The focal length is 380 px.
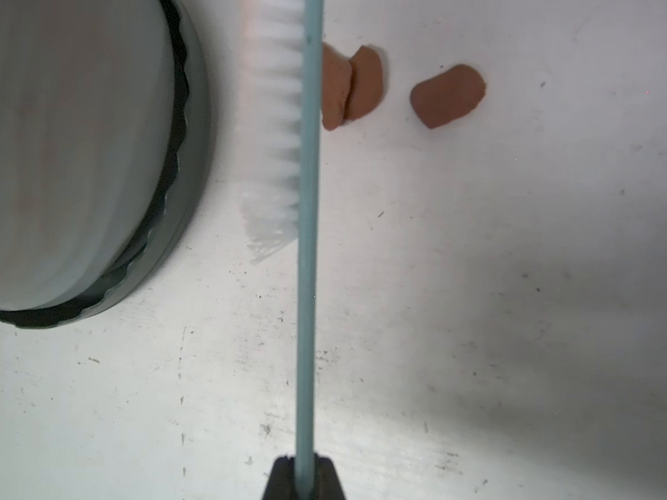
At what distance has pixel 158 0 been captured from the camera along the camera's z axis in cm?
18.1

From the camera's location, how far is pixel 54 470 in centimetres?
21.2

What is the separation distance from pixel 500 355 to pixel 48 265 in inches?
7.49

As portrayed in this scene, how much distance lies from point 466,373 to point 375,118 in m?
0.107

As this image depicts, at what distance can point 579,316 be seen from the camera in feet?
0.477

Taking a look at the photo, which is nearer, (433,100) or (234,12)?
(433,100)

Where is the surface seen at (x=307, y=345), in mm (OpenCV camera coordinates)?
(-6, 20, 84)

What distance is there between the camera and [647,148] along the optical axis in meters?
0.145

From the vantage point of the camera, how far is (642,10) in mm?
149

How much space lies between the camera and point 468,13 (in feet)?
0.542

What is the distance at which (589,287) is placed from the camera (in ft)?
0.477

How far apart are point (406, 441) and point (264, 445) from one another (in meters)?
0.066

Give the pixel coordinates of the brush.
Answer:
(306,276)

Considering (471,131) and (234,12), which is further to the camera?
(234,12)

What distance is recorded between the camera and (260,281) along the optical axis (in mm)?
182

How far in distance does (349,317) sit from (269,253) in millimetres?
48

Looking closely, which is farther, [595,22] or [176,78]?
[176,78]

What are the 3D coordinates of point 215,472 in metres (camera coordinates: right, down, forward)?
(-0.060, 0.105, 0.180)
